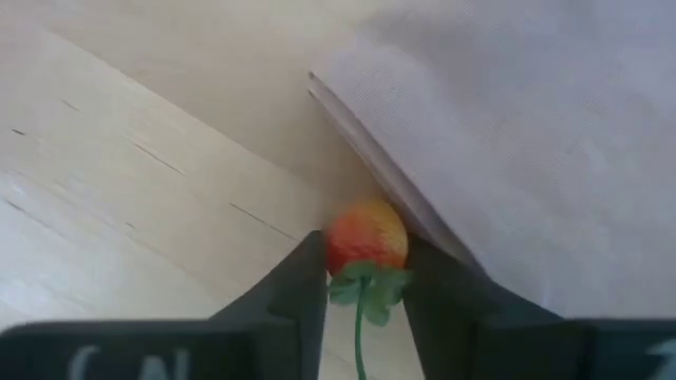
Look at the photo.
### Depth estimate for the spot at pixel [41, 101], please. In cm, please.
10.9

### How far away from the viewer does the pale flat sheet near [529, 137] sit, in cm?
8.1

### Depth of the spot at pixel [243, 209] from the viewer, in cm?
10.9

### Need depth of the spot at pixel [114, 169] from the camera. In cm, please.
11.1

